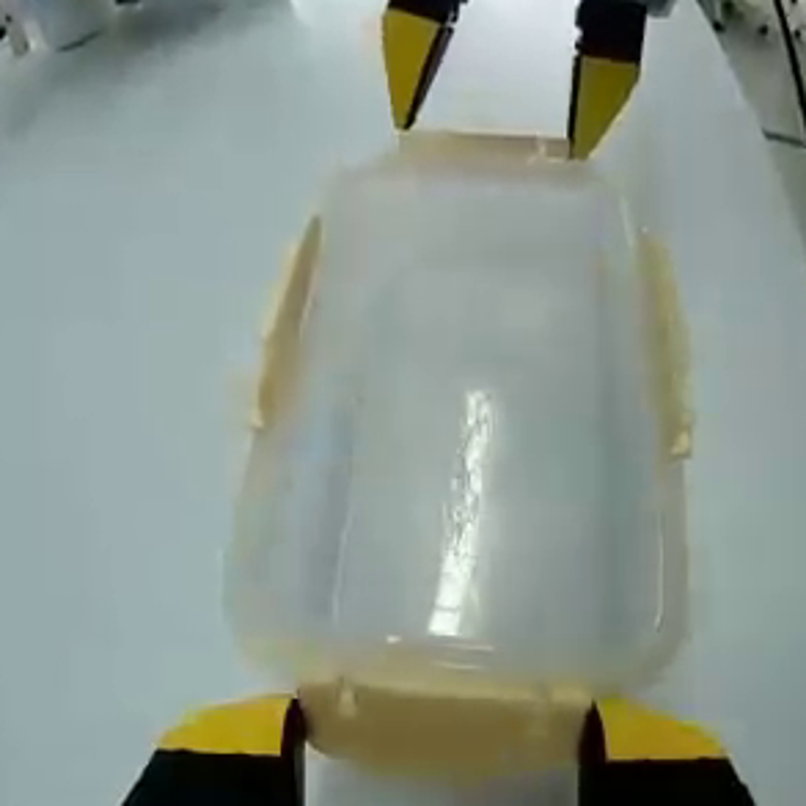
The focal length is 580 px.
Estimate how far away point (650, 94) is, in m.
0.355
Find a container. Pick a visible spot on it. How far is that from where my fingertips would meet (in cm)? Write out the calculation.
Where the fingertips would meet: pixel (438, 656), depth ≈ 12.4 cm
Container: pixel (460, 507), depth ≈ 19.1 cm
Ahead = object depth − fingertip depth = 19.1 − 12.4 = 6.7 cm
Right of the fingertips ≈ 0.6 cm
Down from the fingertips ≈ -2.5 cm
Total distance = √(ahead² + right² + down²) = √(6.7² + 0.6² + (-2.5)²) = 7.2 cm
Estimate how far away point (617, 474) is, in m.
0.196
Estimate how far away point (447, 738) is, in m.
0.109
